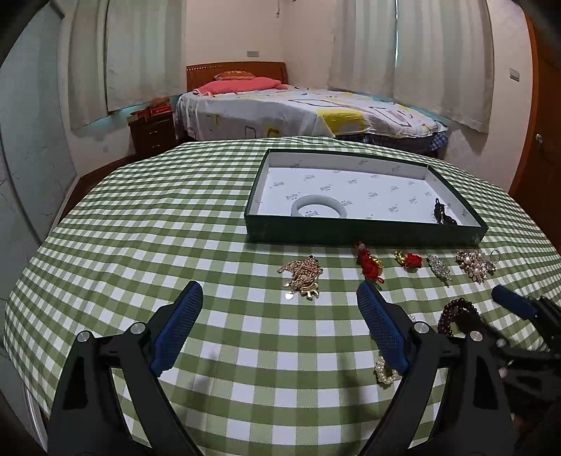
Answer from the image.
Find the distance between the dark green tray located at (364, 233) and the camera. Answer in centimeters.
Roughly 21.2 cm.

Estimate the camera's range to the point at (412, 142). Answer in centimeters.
It's about 97.7 cm away.

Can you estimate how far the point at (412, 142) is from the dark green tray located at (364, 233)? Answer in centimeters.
111.1 cm or so.

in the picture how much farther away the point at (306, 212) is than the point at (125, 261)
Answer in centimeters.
7.4 cm, approximately.

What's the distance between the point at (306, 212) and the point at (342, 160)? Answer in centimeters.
About 16.4 cm, straight-line.

